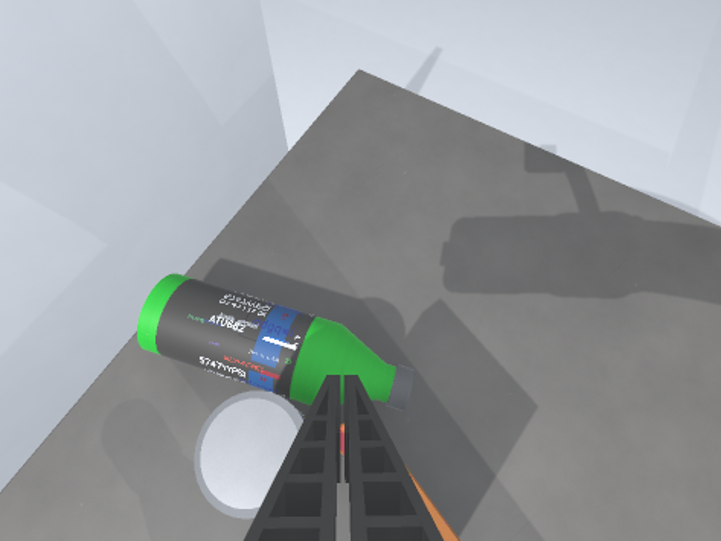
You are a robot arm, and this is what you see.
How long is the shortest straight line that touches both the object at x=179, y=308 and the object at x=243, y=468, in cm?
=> 0.6 centimeters
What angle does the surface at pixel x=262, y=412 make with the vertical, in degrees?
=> 90°
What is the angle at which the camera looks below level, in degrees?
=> 67°
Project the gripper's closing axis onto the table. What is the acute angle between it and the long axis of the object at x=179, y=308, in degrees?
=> 18°
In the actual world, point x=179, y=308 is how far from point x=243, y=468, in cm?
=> 14.0 centimeters
